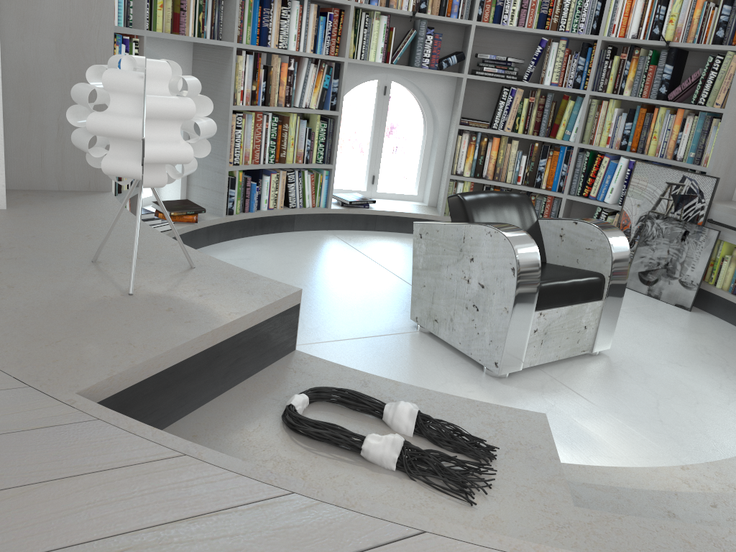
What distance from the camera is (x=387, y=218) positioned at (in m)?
5.08

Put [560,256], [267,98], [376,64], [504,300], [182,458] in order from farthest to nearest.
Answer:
1. [376,64]
2. [267,98]
3. [560,256]
4. [504,300]
5. [182,458]

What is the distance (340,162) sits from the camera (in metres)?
31.7

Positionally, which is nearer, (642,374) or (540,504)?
(540,504)

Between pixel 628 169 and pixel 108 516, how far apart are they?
4465 mm

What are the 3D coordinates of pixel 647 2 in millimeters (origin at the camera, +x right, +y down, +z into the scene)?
(1904, -1730, 4333)

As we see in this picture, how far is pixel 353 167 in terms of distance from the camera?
105 feet

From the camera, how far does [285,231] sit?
471 cm

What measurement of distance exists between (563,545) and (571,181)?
407 cm

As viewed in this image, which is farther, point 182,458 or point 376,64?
point 376,64

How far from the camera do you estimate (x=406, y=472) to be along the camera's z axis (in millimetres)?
1229

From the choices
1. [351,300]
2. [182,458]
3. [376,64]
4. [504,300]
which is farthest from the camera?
[376,64]

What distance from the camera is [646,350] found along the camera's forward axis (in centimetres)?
341

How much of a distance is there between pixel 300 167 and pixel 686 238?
2677mm

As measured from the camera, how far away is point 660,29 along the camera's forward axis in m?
4.33

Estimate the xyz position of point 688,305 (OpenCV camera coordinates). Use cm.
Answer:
(209, 32, 415)

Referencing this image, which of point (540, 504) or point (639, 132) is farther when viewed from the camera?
point (639, 132)

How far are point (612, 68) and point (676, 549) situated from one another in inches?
160

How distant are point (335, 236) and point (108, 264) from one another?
3166 millimetres

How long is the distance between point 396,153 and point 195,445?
105 feet

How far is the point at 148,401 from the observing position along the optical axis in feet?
3.99

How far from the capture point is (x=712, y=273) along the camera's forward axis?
418cm

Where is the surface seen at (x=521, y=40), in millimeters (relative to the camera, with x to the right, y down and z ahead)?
(1200, -1692, 4984)
